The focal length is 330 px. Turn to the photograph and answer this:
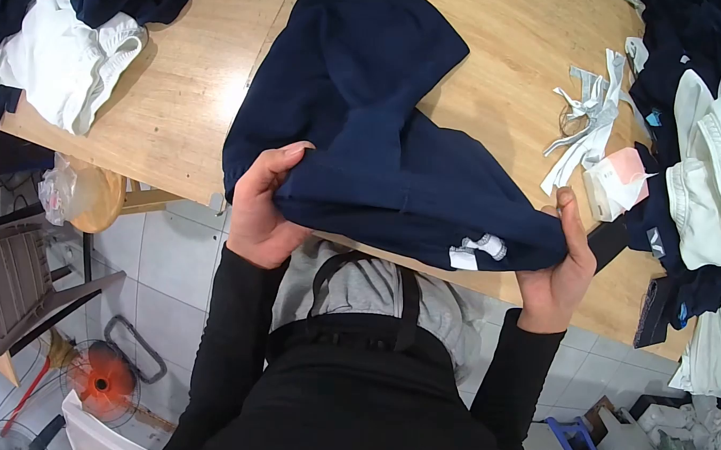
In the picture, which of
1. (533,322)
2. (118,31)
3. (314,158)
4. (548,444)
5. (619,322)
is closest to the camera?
(314,158)

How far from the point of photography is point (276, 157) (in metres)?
0.264

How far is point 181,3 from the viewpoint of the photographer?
0.384 metres

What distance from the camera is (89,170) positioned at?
61.3 centimetres

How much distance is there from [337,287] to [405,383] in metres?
0.148

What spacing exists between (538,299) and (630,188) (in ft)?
0.944

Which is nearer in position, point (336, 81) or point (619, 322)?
point (336, 81)

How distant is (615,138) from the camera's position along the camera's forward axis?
0.449 meters

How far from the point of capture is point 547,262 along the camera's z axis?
308 mm

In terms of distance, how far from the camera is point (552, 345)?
1.119ft

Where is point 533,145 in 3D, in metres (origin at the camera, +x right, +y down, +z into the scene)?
(0.268, -0.128, 0.450)

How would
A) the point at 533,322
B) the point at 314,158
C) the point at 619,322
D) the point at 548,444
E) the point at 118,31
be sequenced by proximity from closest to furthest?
the point at 314,158 → the point at 533,322 → the point at 118,31 → the point at 619,322 → the point at 548,444

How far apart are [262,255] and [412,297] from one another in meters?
0.207

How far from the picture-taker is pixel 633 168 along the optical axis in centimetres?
41.2

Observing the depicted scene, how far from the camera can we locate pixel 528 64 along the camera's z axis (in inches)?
16.76

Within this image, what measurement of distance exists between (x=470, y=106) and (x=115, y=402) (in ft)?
7.154

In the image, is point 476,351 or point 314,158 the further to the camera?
point 476,351

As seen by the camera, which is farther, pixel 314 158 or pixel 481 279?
pixel 481 279

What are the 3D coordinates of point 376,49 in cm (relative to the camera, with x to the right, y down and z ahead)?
(2.2, -23.3, 38.9)

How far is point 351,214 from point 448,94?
25.8cm

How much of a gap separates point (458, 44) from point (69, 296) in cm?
200.8

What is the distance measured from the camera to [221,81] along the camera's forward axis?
1.391ft

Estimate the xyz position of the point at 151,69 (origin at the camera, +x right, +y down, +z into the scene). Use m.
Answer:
(-0.336, -0.264, 0.411)
